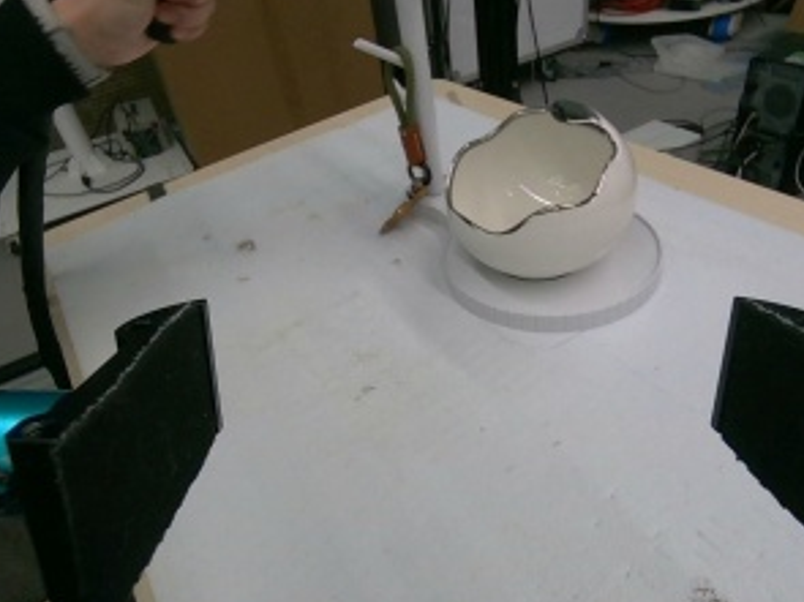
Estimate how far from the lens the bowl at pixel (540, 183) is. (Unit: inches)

18.1 inches

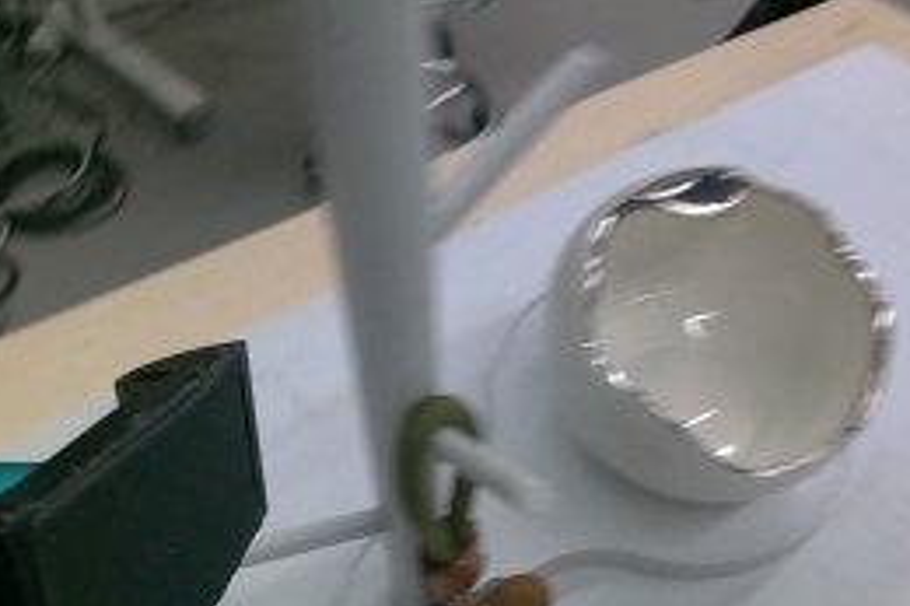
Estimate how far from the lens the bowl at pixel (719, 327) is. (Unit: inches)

13.2 inches

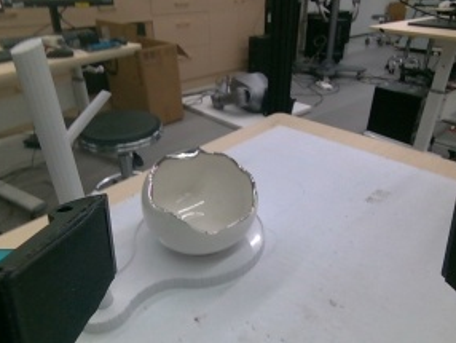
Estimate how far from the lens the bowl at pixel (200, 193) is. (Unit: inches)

17.7 inches

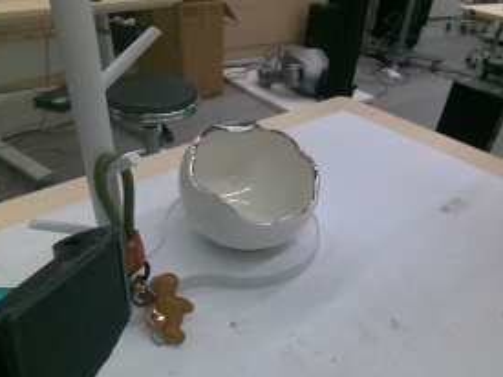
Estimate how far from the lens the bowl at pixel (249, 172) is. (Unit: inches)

16.7 inches

